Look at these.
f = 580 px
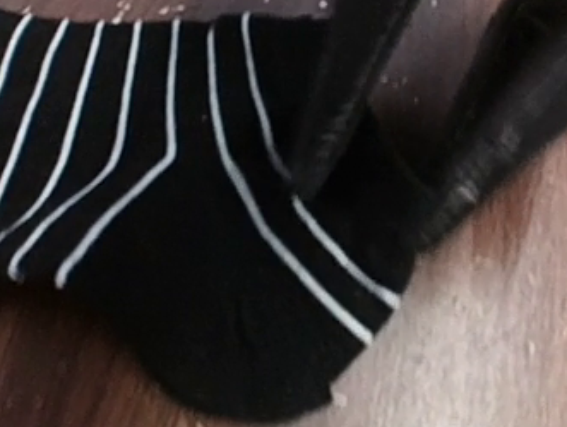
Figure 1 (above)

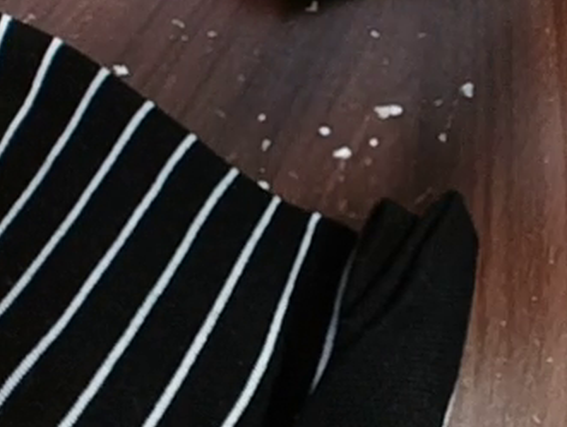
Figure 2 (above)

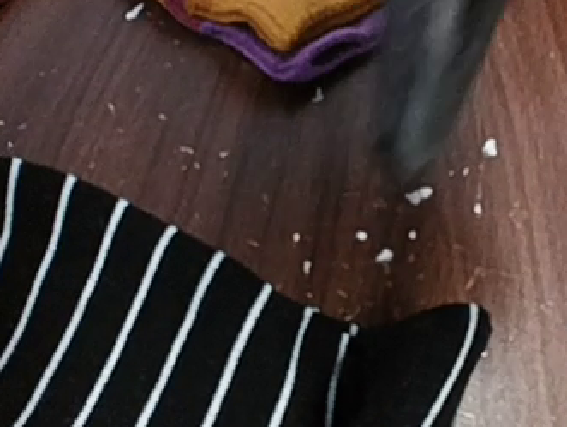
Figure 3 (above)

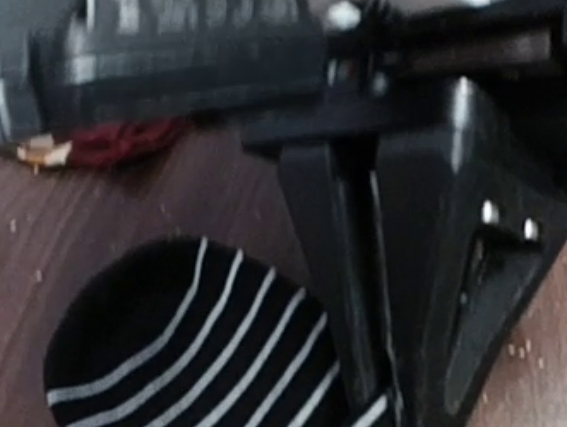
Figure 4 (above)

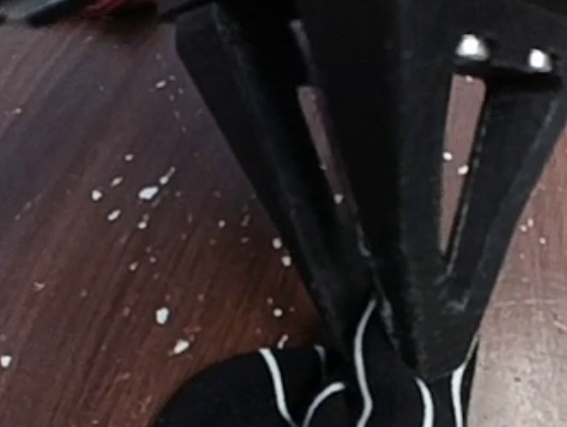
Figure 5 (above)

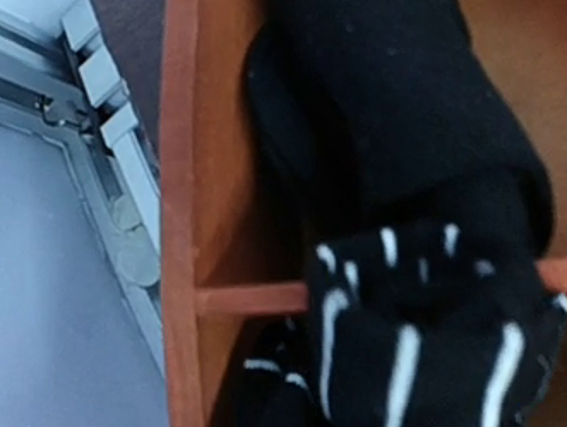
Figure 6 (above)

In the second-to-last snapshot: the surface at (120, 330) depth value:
135 millimetres
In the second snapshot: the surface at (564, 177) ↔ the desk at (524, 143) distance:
17 millimetres
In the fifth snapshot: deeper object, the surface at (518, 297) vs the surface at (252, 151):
the surface at (518, 297)
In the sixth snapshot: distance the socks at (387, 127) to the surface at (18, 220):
160 millimetres
